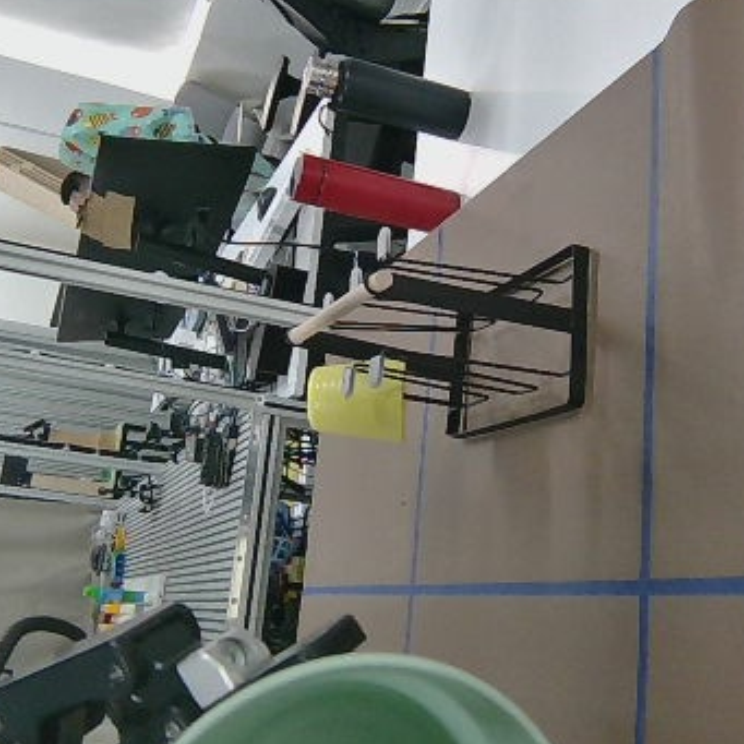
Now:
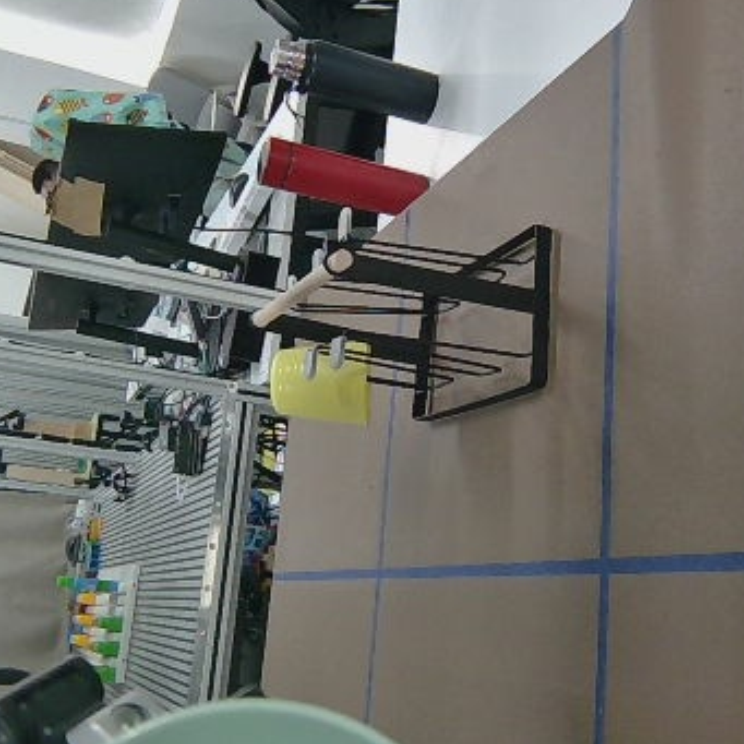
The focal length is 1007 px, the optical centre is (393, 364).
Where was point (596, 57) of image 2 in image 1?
[635, 79]
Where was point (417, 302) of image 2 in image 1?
[451, 319]
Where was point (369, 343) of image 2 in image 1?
[404, 361]
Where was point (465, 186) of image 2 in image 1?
[500, 204]
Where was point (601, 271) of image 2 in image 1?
[640, 292]
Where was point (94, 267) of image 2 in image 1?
[125, 281]
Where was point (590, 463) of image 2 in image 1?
[629, 484]
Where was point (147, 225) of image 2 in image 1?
[176, 239]
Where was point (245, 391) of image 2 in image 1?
[272, 404]
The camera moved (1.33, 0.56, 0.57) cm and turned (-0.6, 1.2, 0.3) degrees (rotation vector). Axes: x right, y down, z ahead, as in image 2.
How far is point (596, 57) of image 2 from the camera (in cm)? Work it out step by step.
Match in image 1: (635, 79)
Lens distortion: small
Without the rotation = (635, 79) rotated by (0.6, -1.2, -0.3) degrees = (612, 68)
Shift in x = 612 - 596 = 16 px
Pixels from centre = 612 - 393 = 219 px
Depth = (focal length · move right - pixels from centre · move ahead) / shift = (1007 · 1.33 - 219 · 0.57) / 16 = (1339.31 - 124.83) / 16 = 1214.48 / 16 = 75.9 cm
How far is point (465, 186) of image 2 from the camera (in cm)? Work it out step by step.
Match in image 1: (500, 204)
Lens distortion: small
Without the rotation = (500, 204) rotated by (0.6, -1.2, -0.3) degrees = (478, 193)
Shift in x = 478 - 465 = 13 px
Pixels from centre = 478 - 393 = 85 px
Depth = (focal length · move right - pixels from centre · move ahead) / shift = (1007 · 1.33 - 85 · 0.57) / 13 = (1339.31 - 48.45) / 13 = 1290.86 / 13 = 99.3 cm
